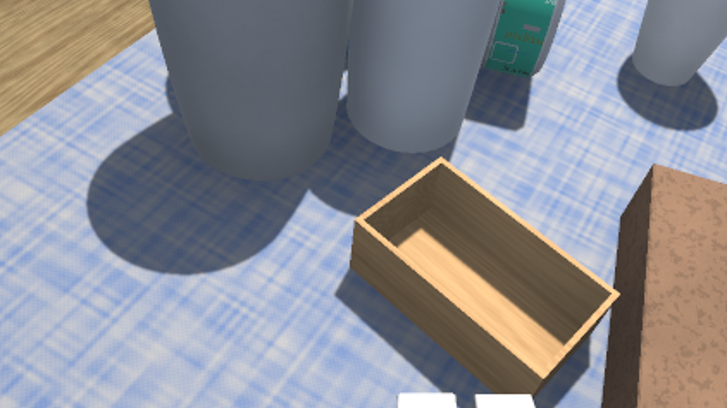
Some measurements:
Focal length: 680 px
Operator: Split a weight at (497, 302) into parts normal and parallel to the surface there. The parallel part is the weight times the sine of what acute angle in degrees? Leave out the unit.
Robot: 0
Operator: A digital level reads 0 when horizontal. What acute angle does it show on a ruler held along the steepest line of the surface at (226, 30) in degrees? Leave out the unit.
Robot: 88
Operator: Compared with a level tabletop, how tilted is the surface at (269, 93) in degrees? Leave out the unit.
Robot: 86
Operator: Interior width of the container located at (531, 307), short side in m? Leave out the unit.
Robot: 0.05
